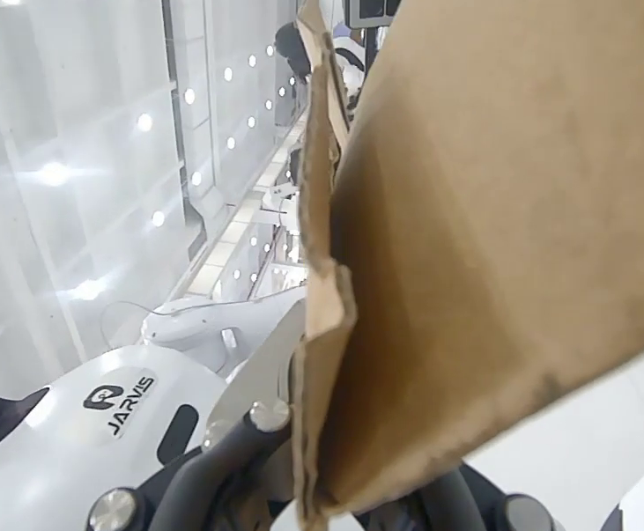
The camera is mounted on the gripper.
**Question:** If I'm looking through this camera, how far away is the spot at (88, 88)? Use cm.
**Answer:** Roughly 408.7cm.

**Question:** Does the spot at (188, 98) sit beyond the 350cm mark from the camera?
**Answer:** Yep.

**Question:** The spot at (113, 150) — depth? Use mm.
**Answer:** Roughly 4482mm.

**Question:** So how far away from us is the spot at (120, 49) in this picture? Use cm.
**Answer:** Roughly 438.6cm.

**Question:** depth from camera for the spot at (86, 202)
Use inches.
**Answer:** Roughly 166.9in.

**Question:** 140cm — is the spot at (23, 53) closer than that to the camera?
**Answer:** Nope.

